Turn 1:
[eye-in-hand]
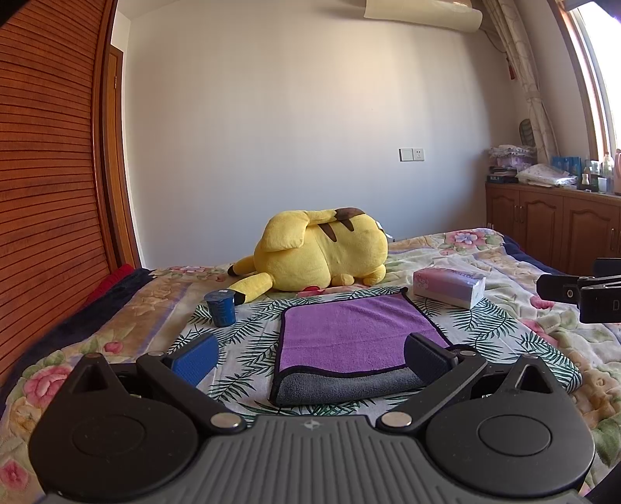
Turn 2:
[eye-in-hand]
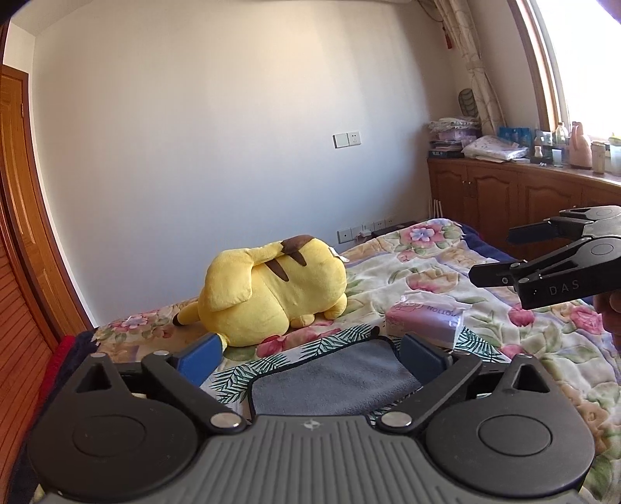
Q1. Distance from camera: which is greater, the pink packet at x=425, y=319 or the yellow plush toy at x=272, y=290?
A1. the yellow plush toy

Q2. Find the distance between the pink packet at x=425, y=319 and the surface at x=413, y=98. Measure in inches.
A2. approximately 68.1 inches

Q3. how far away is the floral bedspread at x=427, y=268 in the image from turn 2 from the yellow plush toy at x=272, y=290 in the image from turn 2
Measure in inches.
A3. approximately 19.6 inches

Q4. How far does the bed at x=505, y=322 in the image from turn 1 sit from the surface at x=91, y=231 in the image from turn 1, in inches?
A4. approximately 44.7 inches

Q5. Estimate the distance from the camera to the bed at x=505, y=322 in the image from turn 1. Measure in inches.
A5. approximately 18.5 inches

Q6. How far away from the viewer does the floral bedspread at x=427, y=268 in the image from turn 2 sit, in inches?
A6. approximately 34.2 inches

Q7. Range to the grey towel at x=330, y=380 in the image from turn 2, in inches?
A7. approximately 19.7 inches

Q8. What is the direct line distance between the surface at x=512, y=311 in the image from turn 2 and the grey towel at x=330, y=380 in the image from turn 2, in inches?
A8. approximately 18.9 inches

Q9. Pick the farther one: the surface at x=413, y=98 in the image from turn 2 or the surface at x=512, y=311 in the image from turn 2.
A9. the surface at x=413, y=98 in the image from turn 2

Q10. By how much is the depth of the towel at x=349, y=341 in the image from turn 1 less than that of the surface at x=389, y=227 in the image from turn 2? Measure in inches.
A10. 55.9 inches

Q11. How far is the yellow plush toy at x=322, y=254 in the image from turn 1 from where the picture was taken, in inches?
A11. approximately 31.5 inches

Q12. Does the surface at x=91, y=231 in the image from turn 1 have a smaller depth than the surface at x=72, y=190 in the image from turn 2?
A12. yes

